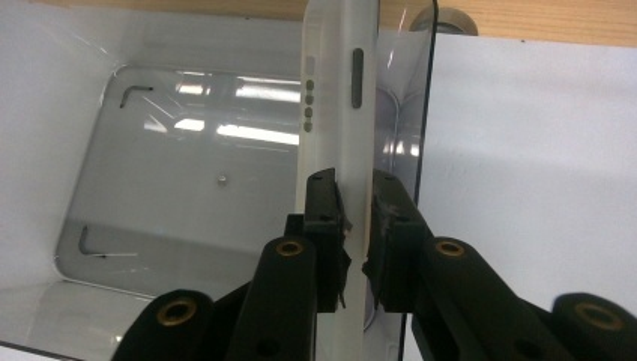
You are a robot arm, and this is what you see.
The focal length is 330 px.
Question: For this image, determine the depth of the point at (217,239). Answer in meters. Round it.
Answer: 0.22

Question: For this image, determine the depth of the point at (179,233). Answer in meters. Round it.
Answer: 0.22

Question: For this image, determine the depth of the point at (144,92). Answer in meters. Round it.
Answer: 0.25

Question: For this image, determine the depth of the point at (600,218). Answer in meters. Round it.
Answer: 0.19

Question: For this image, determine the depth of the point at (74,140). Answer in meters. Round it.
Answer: 0.25

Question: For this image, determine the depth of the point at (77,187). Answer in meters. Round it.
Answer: 0.24

